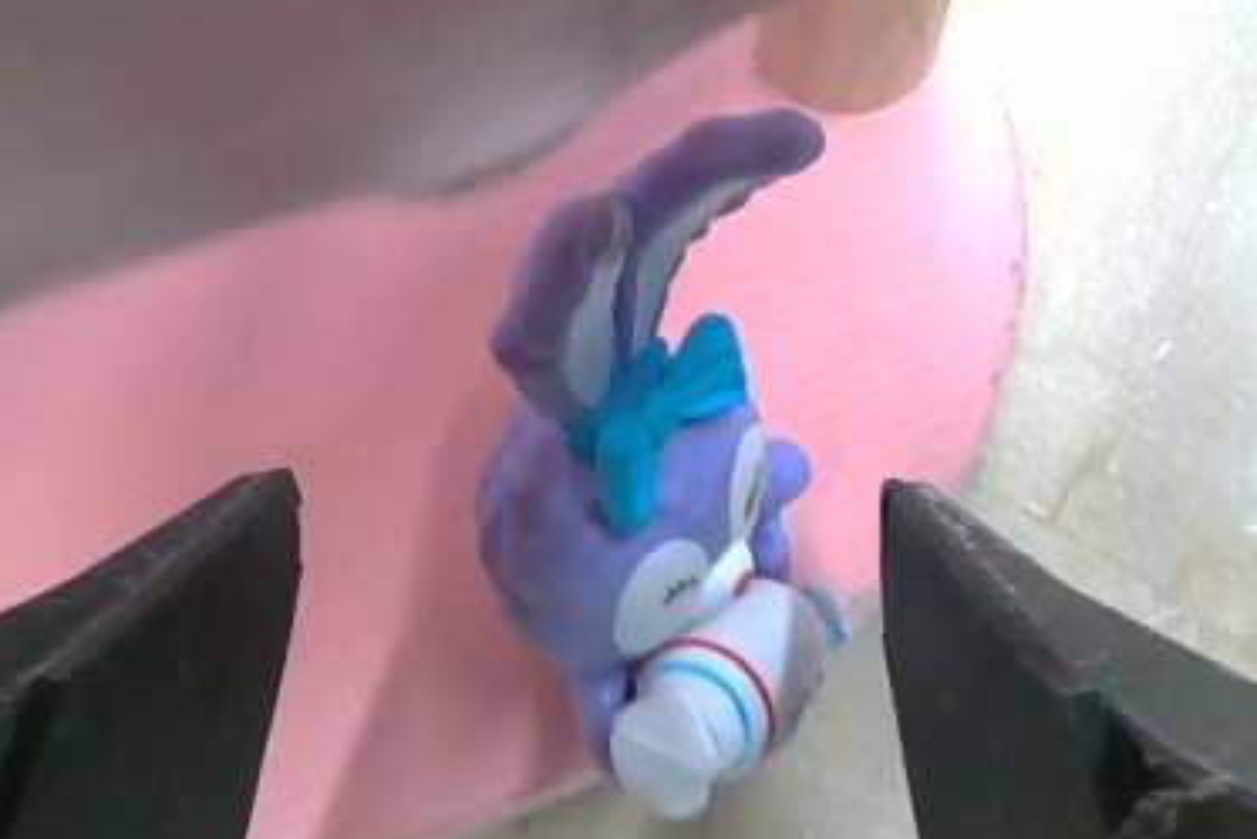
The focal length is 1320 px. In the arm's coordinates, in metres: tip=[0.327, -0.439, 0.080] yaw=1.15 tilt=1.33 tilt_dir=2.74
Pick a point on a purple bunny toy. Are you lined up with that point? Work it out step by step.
Purple bunny toy: pixel (631, 483)
Spot straight below the gripper: (586, 510)
Error right in the picture ≈ 0.007 m
Error up in the picture ≈ -0.006 m (measured in the arm's xy plane; from this camera angle, the point appears above the landing spot)
Picture right, in the arm's axes = (cos(yaw), sin(yaw)) = (cos(1.15), sin(1.15)) = (0.408, 0.913)
Picture up, in the arm's axes = (-sin(yaw), cos(yaw)) = (-0.913, 0.408)
Move = error right * picture right + error up * picture up = 0.007 * (0.408, 0.913) + (-0.006) * (-0.913, 0.408) = (0.008, 0.004) m
Goal = tip + move = (0.327, -0.439) + (0.008, 0.004) = (0.335, -0.435) m
Length of the move = sqrt(0.008^2 + 0.004^2) = 0.009 m
Lined up (within 0.02 m)? 0.009 < 0.02, so yes
